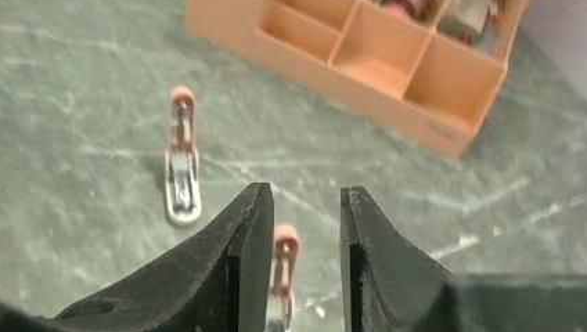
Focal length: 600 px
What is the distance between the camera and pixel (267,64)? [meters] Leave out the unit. 0.632
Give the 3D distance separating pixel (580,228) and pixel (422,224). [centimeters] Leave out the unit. 17.7
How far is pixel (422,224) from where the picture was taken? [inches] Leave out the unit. 21.9
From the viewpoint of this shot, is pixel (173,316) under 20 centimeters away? Yes.
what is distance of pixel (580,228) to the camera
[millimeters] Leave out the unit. 598
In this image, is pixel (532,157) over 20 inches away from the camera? Yes.
